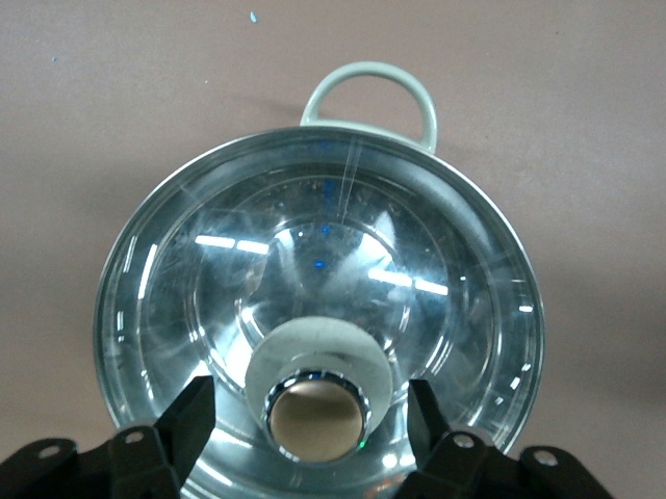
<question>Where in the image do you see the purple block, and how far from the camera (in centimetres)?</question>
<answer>I don't see any purple block in this image.</answer>
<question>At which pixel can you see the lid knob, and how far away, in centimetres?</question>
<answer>[312, 416], 15.1 cm</answer>
